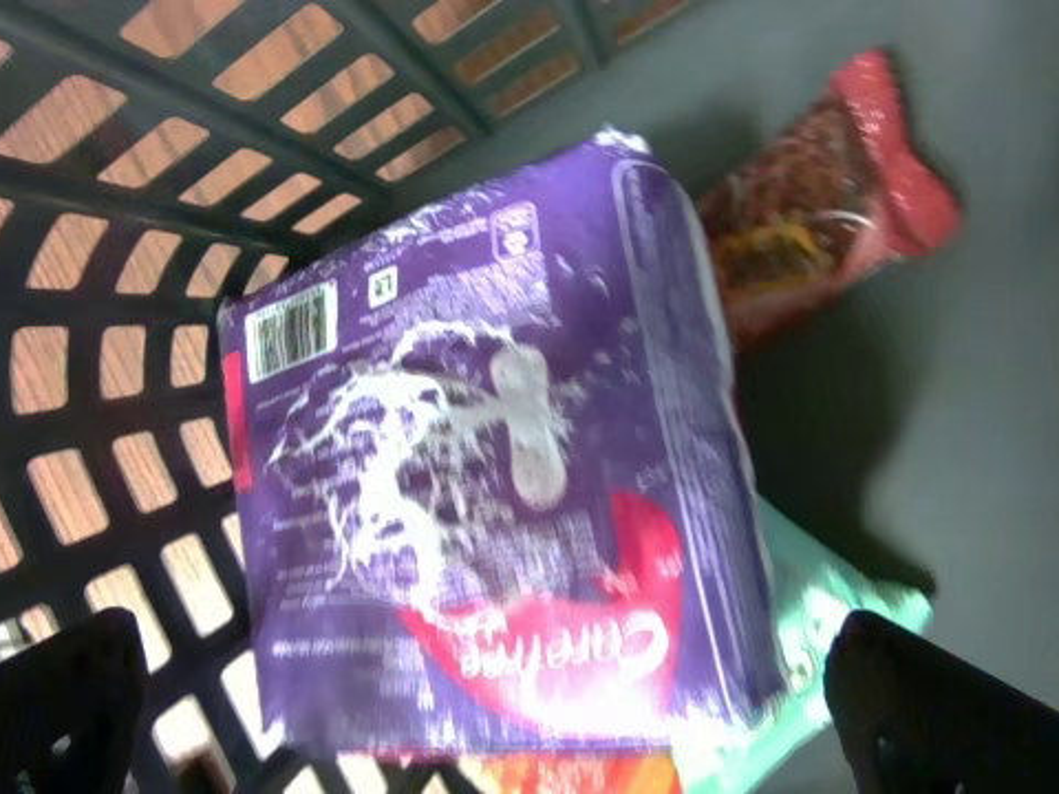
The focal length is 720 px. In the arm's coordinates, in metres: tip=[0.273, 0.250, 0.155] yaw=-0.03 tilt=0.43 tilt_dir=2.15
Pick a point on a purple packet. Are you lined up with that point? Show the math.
Purple packet: at (508, 570)
Going straight down, the gripper lands at: (536, 545)
Offset right in the picture ≈ -0.006 m
Offset up in the picture ≈ -0.006 m
Picture right, in the arm's axes = (cos(yaw), sin(yaw)) = (cos(-0.03), sin(-0.03)) = (1.000, -0.030)
Picture up, in the arm's axes = (-sin(yaw), cos(yaw)) = (0.030, 1.000)
Move = offset right × picture right + offset up × picture up = -0.006 × (1.000, -0.030) + (-0.006) × (0.030, 1.000) = (-0.006, -0.006) m
Goal = tip + move = (0.273, 0.250) + (-0.006, -0.006) = (0.267, 0.244) m
Distance to move = √((-0.006)² + (-0.006)²) = 0.008 m
Lined up (within 0.02 m)? 0.008 < 0.02, so yes
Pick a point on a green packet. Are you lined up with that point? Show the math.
Green packet: at (821, 587)
Going straight down, the gripper lands at: (536, 545)
Offset right in the picture ≈ 0.064 m
Offset up in the picture ≈ -0.023 m
Picture right, in the arm's axes = (cos(yaw), sin(yaw)) = (cos(-0.03), sin(-0.03)) = (1.000, -0.030)
Picture up, in the arm's axes = (-sin(yaw), cos(yaw)) = (0.030, 1.000)
Move = offset right × picture right + offset up × picture up = 0.064 × (1.000, -0.030) + (-0.023) × (0.030, 1.000) = (0.063, -0.025) m
Goal = tip + move = (0.273, 0.250) + (0.063, -0.025) = (0.336, 0.225) m
Distance to move = √(0.063² + (-0.025)²) = 0.068 m
Lined up (within 0.02 m)? 0.068 ≥ 0.02, so no
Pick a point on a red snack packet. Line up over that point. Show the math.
Red snack packet: at (837, 208)
Going straight down, the gripper lands at: (536, 545)
Offset right in the picture ≈ 0.064 m
Offset up in the picture ≈ 0.073 m
Picture right, in the arm's axes = (cos(yaw), sin(yaw)) = (cos(-0.03), sin(-0.03)) = (1.000, -0.030)
Picture up, in the arm's axes = (-sin(yaw), cos(yaw)) = (0.030, 1.000)
Move = offset right × picture right + offset up × picture up = 0.064 × (1.000, -0.030) + 0.073 × (0.030, 1.000) = (0.066, 0.071) m
Goal = tip + move = (0.273, 0.250) + (0.066, 0.071) = (0.339, 0.321) m
Distance to move = √(0.066² + 0.071²) = 0.097 m
Lined up to begin with (within 0.02 m)? 0.097 ≥ 0.02, so no
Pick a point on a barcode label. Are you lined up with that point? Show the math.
Barcode label: at (292, 327)
Going straight down, the gripper lands at: (536, 545)
Offset right in the picture ≈ -0.069 m
Offset up in the picture ≈ 0.041 m
Picture right, in the arm's axes = (cos(yaw), sin(yaw)) = (cos(-0.03), sin(-0.03)) = (1.000, -0.030)
Picture up, in the arm's axes = (-sin(yaw), cos(yaw)) = (0.030, 1.000)
Move = offset right × picture right + offset up × picture up = -0.069 × (1.000, -0.030) + 0.041 × (0.030, 1.000) = (-0.068, 0.043) m
Goal = tip + move = (0.273, 0.250) + (-0.068, 0.043) = (0.205, 0.293) m
Distance to move = √((-0.068)² + 0.043²) = 0.080 m
Lined up (within 0.02 m)? 0.080 ≥ 0.02, so no
